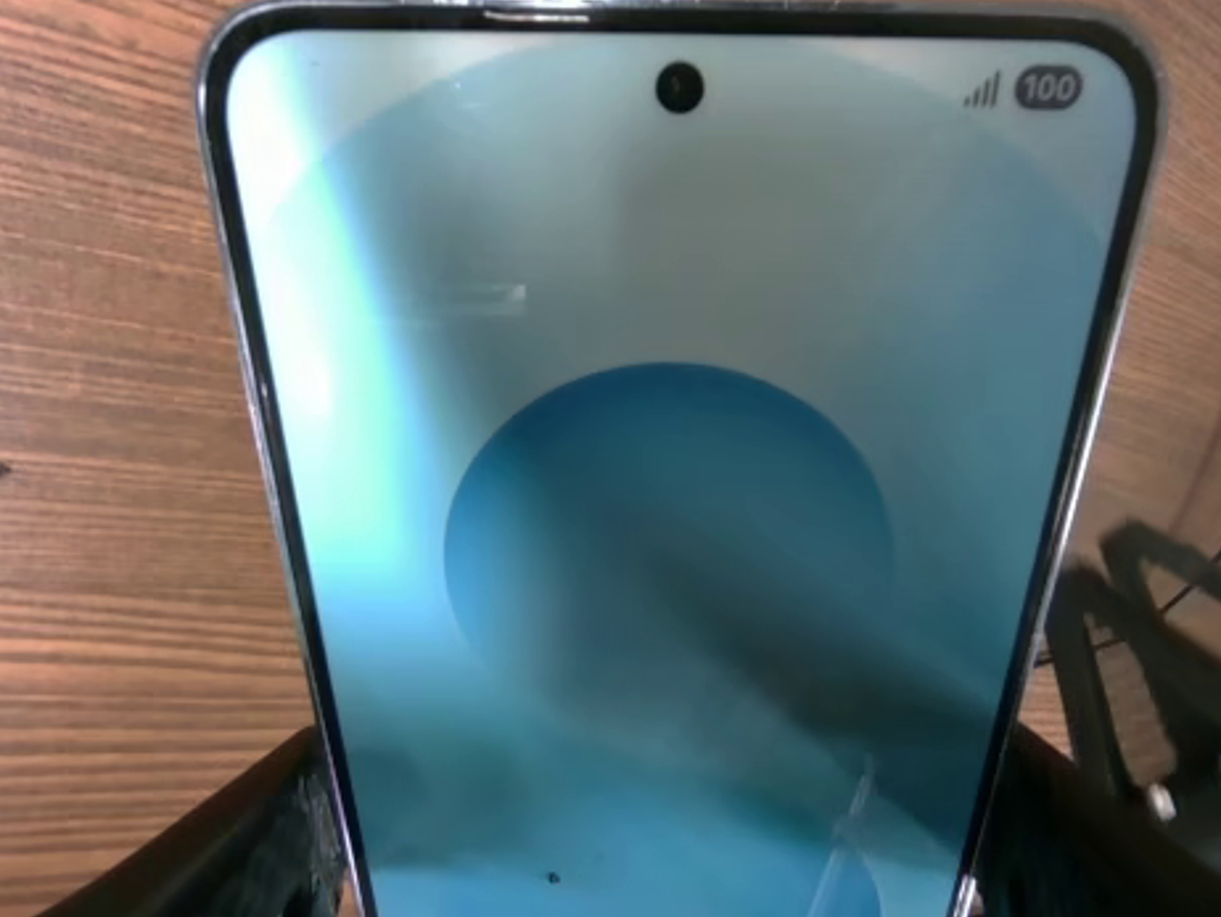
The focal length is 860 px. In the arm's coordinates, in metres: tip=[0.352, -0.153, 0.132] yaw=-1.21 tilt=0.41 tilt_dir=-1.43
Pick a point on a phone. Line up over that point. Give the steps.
Phone: at (680, 257)
Going straight down, the gripper lands at: (655, 772)
Offset right in the picture ≈ 0.003 m
Offset up in the picture ≈ 0.058 m
Picture right, in the arm's axes = (cos(yaw), sin(yaw)) = (cos(-1.21), sin(-1.21)) = (0.353, -0.936)
Picture up, in the arm's axes = (-sin(yaw), cos(yaw)) = (0.936, 0.353)
Move = offset right × picture right + offset up × picture up = 0.003 × (0.353, -0.936) + 0.058 × (0.936, 0.353) = (0.055, 0.018) m
Goal = tip + move = (0.352, -0.153) + (0.055, 0.018) = (0.407, -0.135) m
Distance to move = √(0.055² + 0.018²) = 0.058 m
Lined up before the move (within 0.02 m)? 0.058 ≥ 0.02, so no
